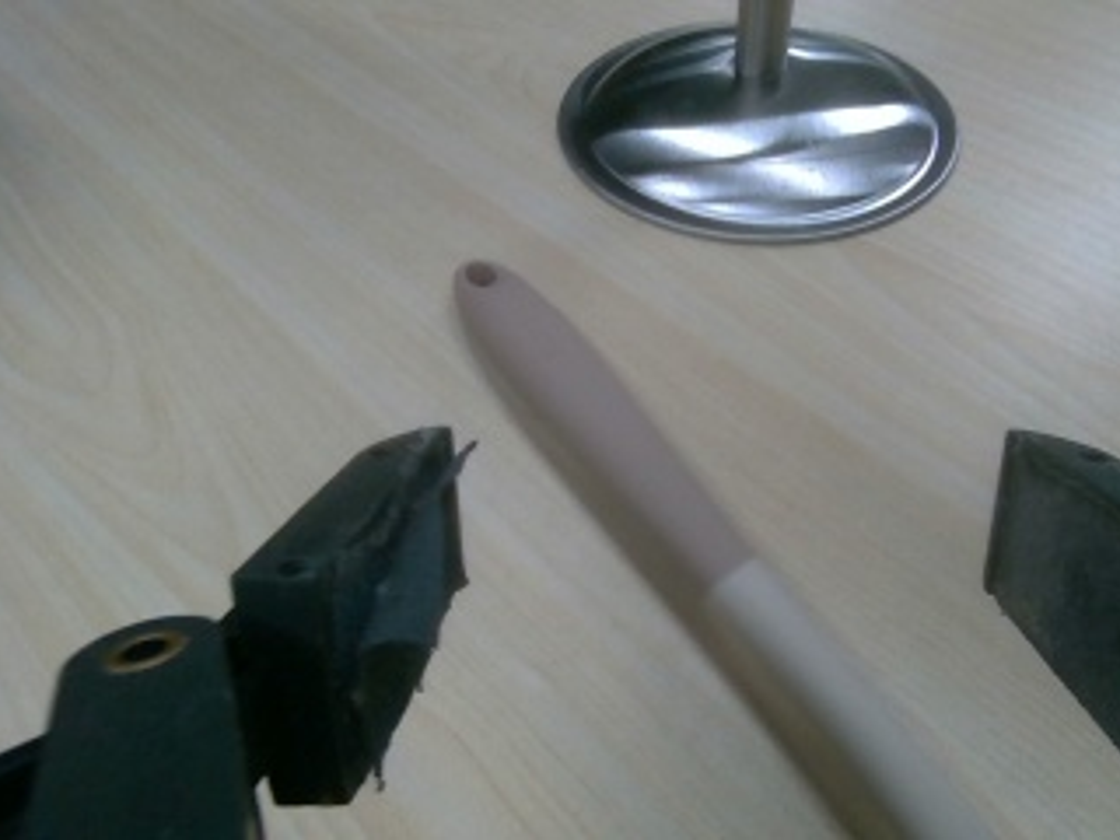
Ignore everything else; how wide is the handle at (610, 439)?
2.2 cm
